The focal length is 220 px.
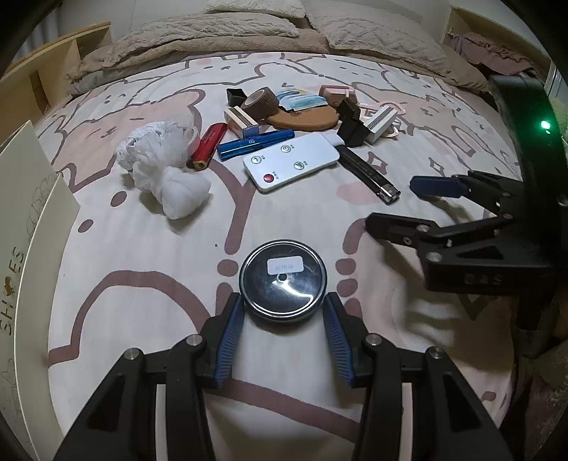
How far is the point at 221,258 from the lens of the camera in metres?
0.14

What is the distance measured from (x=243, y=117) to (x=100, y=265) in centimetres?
20.2

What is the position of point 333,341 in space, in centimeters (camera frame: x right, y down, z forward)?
(2.5, 4.6, 9.4)

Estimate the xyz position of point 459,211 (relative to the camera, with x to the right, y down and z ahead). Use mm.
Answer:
(188, -33, 172)

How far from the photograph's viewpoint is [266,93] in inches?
8.23

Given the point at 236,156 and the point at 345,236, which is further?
the point at 236,156

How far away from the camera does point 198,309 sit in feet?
0.39

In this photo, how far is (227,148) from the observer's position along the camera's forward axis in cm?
19.3

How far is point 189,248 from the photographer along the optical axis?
140 mm

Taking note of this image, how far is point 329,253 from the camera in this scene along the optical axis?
14.2 cm

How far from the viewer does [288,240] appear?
128mm

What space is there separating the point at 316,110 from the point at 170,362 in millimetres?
290

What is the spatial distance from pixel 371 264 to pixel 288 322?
0.227 feet

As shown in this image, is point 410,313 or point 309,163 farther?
point 309,163

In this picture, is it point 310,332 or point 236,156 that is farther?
point 236,156

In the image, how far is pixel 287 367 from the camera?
10.3 centimetres

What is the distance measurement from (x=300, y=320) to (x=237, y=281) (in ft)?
0.15

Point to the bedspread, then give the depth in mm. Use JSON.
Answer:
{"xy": [142, 270], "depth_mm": 128}
